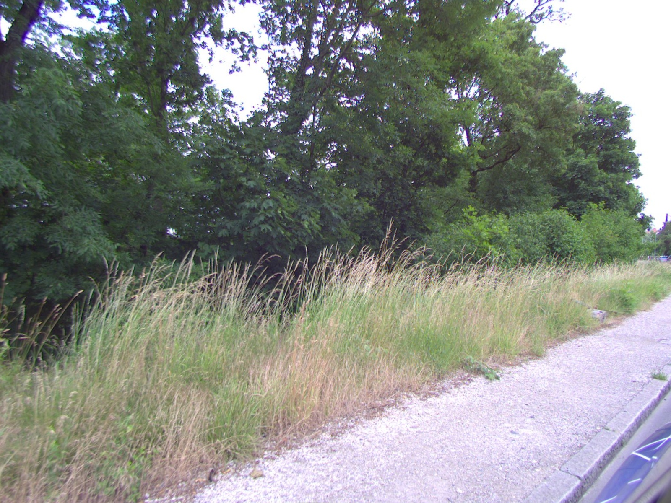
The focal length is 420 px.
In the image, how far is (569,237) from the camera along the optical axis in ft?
41.1

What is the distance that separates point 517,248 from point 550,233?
2.12m

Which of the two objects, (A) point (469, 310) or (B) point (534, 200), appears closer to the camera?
(A) point (469, 310)

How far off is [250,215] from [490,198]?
14349 mm

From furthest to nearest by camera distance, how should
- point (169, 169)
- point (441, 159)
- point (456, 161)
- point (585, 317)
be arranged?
point (441, 159)
point (456, 161)
point (585, 317)
point (169, 169)

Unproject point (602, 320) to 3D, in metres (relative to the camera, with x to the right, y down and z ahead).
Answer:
(5.06, 1.25, 8.27)

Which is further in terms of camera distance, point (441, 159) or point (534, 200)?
point (534, 200)

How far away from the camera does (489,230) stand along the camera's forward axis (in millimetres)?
9502

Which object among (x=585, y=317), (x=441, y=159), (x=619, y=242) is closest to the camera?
(x=585, y=317)

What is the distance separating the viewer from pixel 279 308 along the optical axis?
1111 centimetres

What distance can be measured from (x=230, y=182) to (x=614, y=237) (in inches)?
656

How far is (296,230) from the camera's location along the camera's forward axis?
8.57 metres

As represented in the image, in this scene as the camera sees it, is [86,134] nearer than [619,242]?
Yes

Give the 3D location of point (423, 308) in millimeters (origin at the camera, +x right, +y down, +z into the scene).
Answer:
(1259, 794, 6117)

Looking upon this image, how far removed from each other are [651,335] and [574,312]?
4.44 feet

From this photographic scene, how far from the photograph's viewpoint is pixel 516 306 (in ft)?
20.5

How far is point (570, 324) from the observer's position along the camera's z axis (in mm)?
7182

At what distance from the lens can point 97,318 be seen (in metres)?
7.89

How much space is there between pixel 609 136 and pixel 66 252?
30.0 metres

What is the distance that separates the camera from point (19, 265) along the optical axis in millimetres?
6477

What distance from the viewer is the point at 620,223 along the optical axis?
61.3 feet

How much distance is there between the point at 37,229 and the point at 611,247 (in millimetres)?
19550

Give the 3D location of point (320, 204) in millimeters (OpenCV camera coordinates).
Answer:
(-340, -971, 8953)
